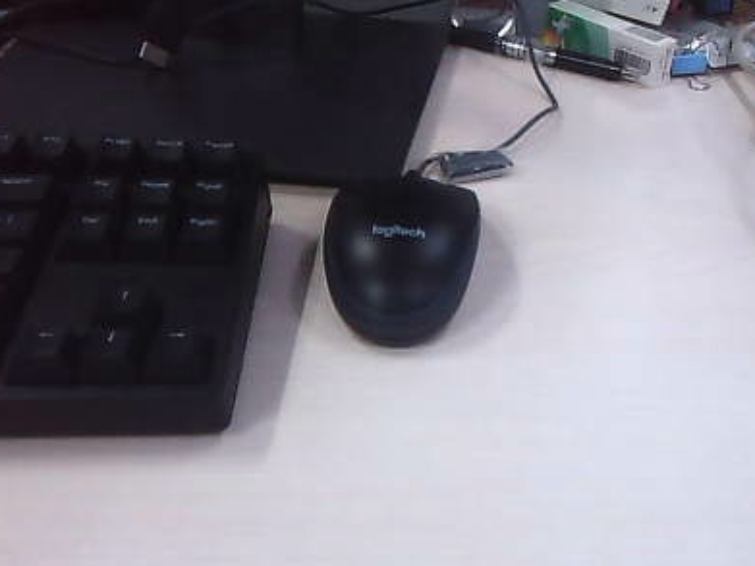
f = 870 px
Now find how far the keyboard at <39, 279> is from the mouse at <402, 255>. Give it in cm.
~12.4 cm

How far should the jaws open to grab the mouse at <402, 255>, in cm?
6.0 cm or so.

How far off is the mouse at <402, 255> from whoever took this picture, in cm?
It's roughly 32.6 cm from the lens.

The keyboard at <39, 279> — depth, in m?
It's about 0.299 m away.

